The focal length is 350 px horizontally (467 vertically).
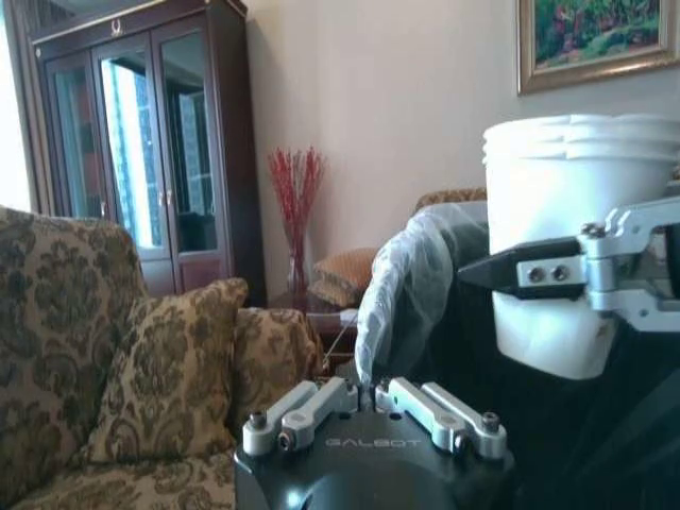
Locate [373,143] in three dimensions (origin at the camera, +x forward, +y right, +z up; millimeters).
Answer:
(2288, 206, 570)

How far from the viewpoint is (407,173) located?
88.32 inches

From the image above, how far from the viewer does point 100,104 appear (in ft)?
7.867

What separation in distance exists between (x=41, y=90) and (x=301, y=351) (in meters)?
2.781

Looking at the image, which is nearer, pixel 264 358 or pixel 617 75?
pixel 264 358

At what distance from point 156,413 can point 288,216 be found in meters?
1.440

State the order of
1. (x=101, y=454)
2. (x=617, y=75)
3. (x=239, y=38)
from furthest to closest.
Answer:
(x=239, y=38), (x=617, y=75), (x=101, y=454)

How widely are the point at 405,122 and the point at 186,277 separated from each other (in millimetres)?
1622

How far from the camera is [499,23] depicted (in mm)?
2035

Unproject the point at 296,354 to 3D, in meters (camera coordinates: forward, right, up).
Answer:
(1.002, -0.132, -0.209)

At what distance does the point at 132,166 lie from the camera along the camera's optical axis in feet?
7.830

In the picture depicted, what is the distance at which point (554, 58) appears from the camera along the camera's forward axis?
77.97 inches

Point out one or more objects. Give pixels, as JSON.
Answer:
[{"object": "liner", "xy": [419, 281]}]

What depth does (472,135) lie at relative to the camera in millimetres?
2125

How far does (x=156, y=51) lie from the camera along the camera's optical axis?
7.217 ft

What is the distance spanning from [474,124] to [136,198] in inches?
89.81

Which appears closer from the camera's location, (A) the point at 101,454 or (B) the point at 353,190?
(A) the point at 101,454

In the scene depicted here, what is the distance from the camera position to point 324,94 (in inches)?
92.51
